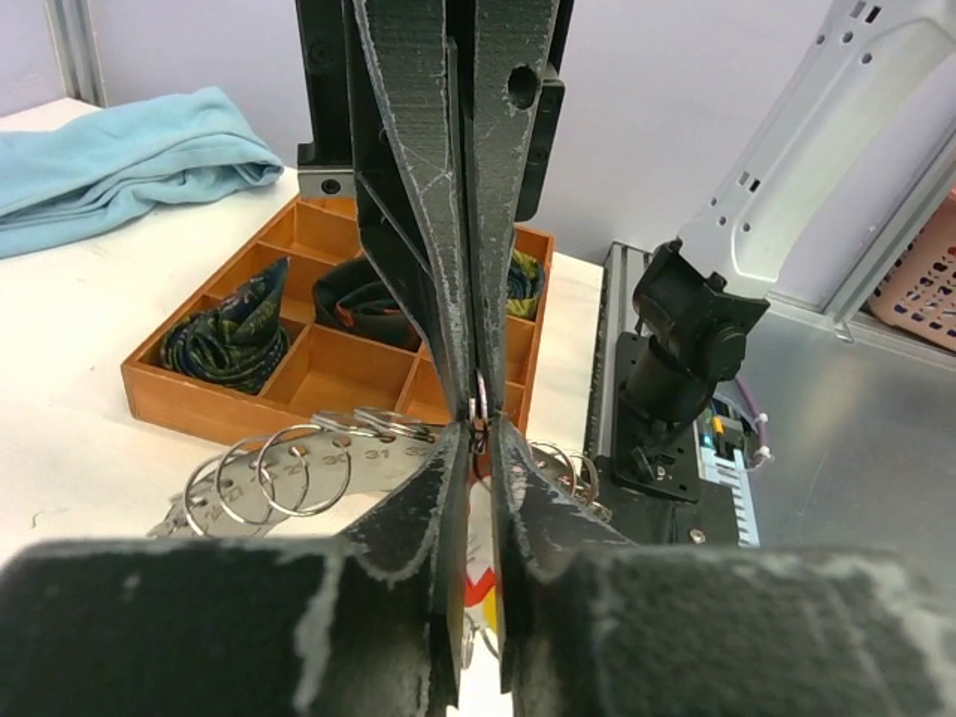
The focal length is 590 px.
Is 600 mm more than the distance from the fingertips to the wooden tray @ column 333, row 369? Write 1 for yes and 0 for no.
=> 1
